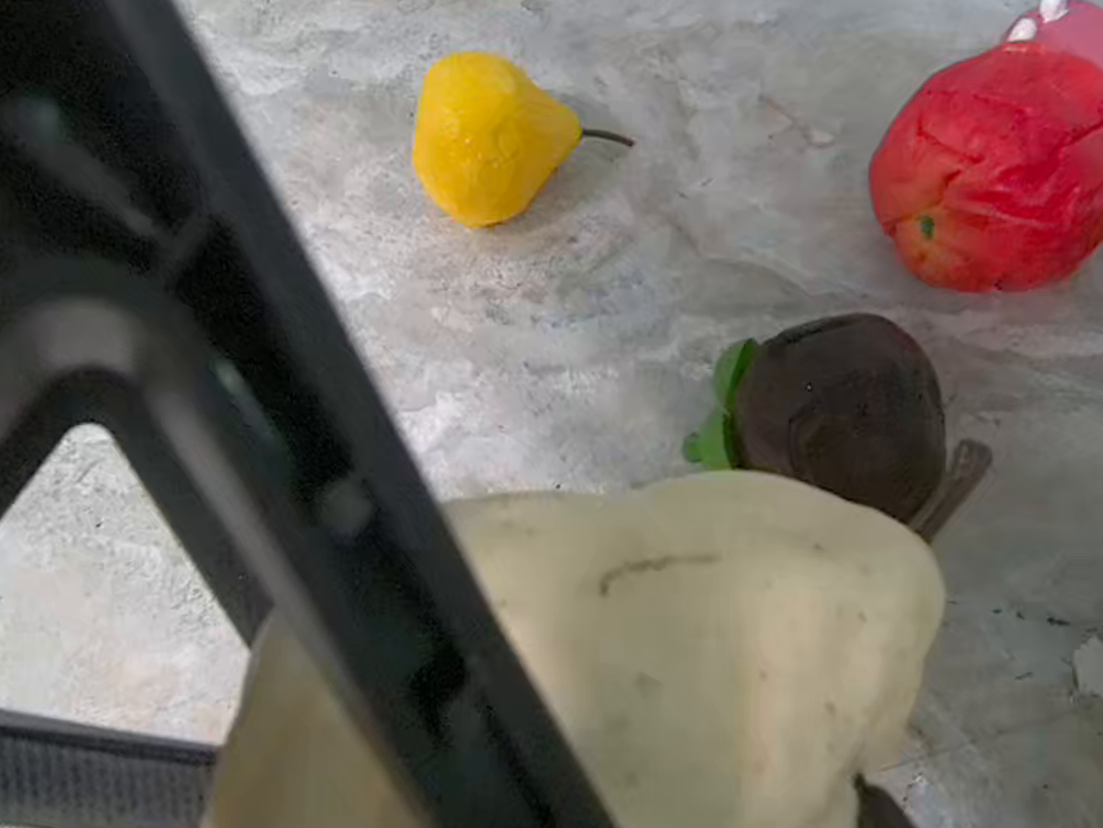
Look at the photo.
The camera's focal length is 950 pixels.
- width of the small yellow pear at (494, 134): 5 centimetres
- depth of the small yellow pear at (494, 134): 32 centimetres
